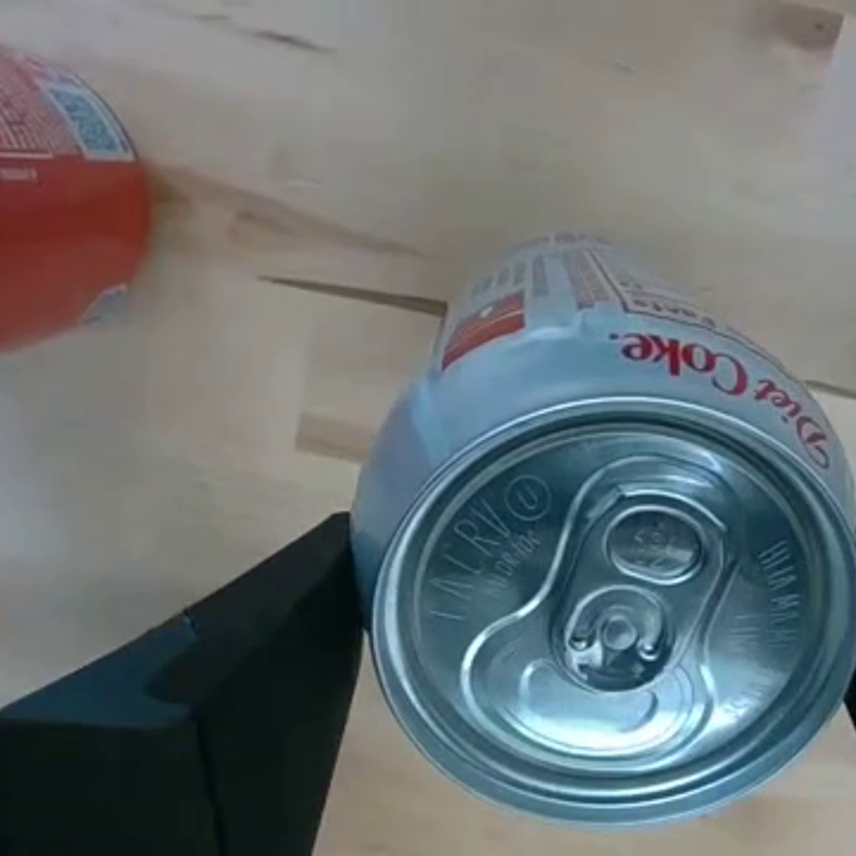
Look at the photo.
1. Ignore everything else; how wide is the silver can seen at (612, 559)? No need to be exact. Use a full sentence.
The span of the silver can seen at (612, 559) from edge to edge is 6 centimetres.
